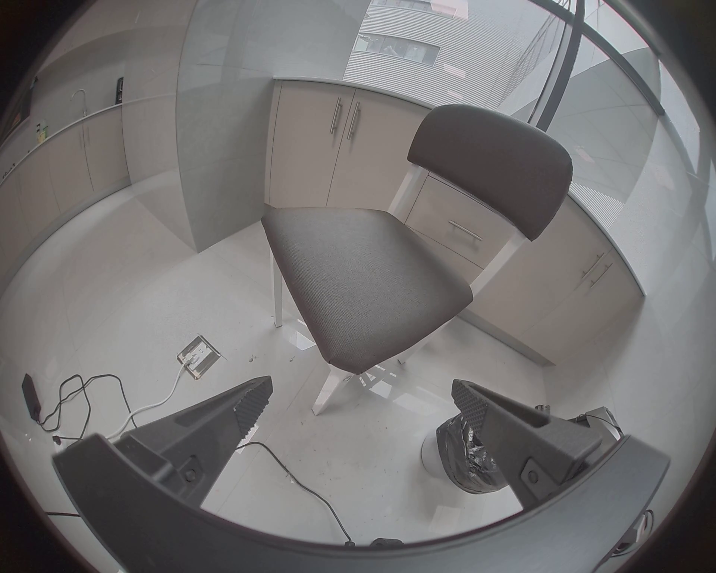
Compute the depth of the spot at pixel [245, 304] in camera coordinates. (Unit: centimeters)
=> 69.6 cm.
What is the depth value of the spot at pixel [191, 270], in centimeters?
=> 70.4 cm.
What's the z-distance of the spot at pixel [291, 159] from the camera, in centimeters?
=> 79.7 cm.
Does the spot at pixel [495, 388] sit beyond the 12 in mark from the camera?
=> Yes.
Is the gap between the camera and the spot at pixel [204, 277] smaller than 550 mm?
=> No.
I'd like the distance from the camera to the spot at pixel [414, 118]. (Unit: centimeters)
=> 52.9 cm.
